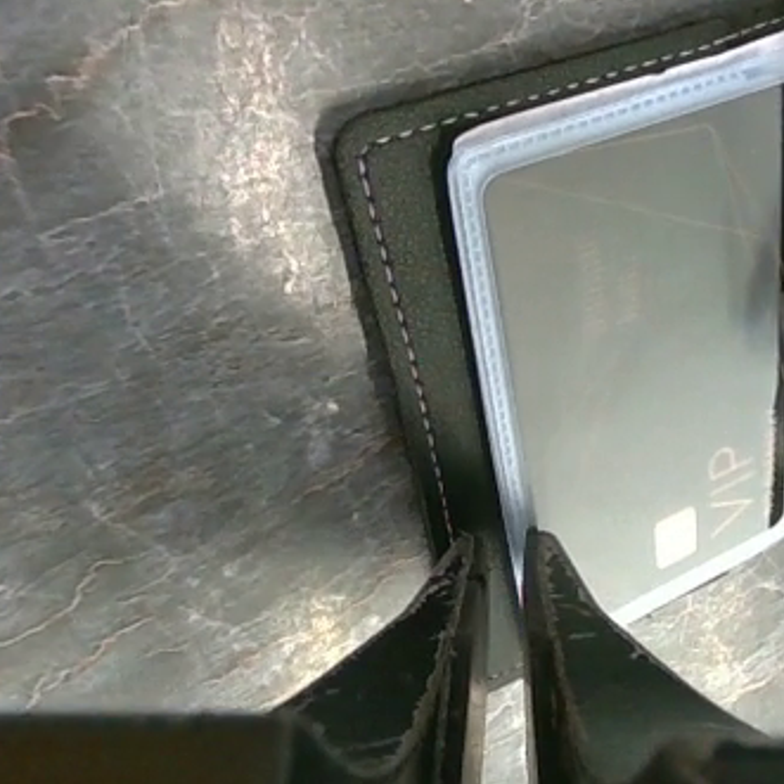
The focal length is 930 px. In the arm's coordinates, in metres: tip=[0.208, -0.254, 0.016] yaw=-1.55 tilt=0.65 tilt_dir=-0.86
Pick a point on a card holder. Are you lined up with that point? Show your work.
Card holder: pixel (396, 159)
Spot straight below the gripper: (477, 535)
Gap right in the image ≈ -0.014 m
Gap up in the image ≈ 0.063 m
Image right, in the arm's axes = (cos(yaw), sin(yaw)) = (cos(-1.55), sin(-1.55)) = (0.021, -1.000)
Image up, in the arm's axes = (-sin(yaw), cos(yaw)) = (1.000, 0.021)
Move = gap right · image right + gap up · image up = -0.014 · (0.021, -1.000) + 0.063 · (1.000, 0.021) = (0.063, 0.015) m
Goal = tip + move = (0.208, -0.254) + (0.063, 0.015) = (0.271, -0.239) m
Length of the move = √(0.063² + 0.015²) = 0.065 m
Lined up (within 0.02 m)? 0.065 ≥ 0.02, so no
